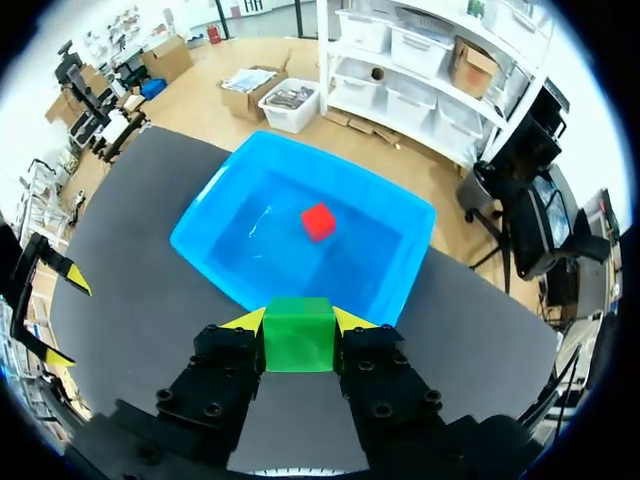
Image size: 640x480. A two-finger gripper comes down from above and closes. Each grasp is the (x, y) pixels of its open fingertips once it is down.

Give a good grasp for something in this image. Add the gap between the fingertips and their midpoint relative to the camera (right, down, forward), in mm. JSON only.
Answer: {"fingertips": [[299, 237], [336, 216]], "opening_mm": 51, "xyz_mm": [12, -8, 247]}

